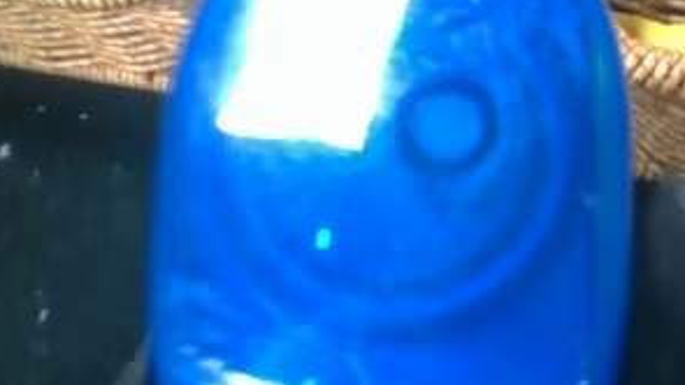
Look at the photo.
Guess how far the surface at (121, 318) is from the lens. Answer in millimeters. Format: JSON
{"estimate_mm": 232}
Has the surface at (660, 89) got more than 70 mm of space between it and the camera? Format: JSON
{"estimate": true}
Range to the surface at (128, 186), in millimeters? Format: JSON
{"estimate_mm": 242}
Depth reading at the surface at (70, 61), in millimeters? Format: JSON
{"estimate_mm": 244}
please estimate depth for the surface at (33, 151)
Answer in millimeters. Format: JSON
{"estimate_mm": 255}
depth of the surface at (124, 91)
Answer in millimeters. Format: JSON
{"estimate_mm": 251}
